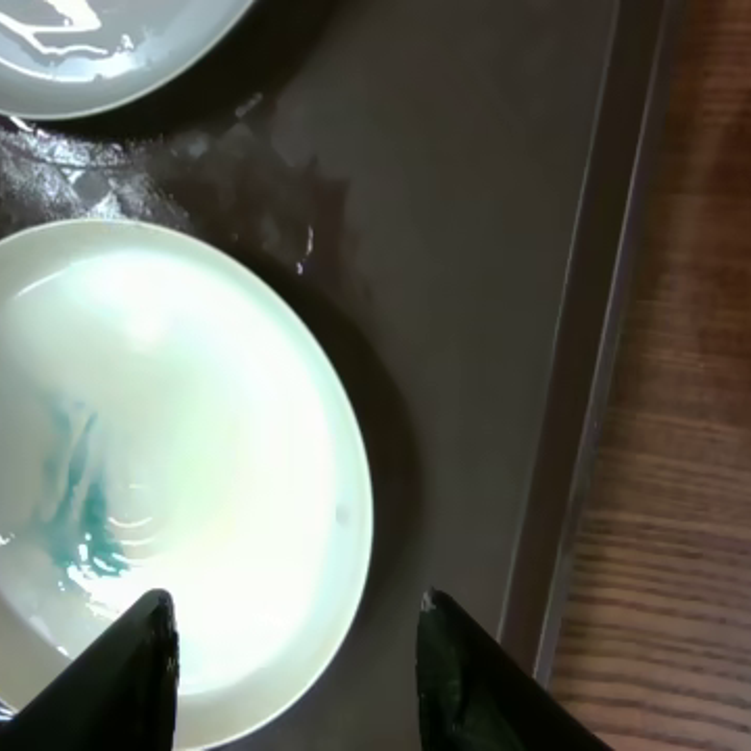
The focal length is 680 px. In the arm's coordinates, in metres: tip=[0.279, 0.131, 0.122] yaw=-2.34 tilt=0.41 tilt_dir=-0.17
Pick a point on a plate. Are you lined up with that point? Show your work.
Plate: pixel (124, 457)
Where the gripper would land: (394, 445)
Offset right in the picture ~ -0.098 m
Offset up in the picture ~ -0.010 m
Picture right, in the arm's axes = (cos(yaw), sin(yaw)) = (cos(-2.34), sin(-2.34)) = (-0.696, -0.718)
Picture up, in the arm's axes = (-sin(yaw), cos(yaw)) = (0.718, -0.696)
Move = offset right * picture right + offset up * picture up = -0.098 * (-0.696, -0.718) + (-0.010) * (0.718, -0.696) = (0.061, 0.077) m
Target = tip + move = (0.279, 0.131) + (0.061, 0.077) = (0.340, 0.208) m
Length of the move = sqrt(0.061**2 + 0.077**2) = 0.098 m
Lined up (within 0.02 m)? 0.098 >= 0.02, so no
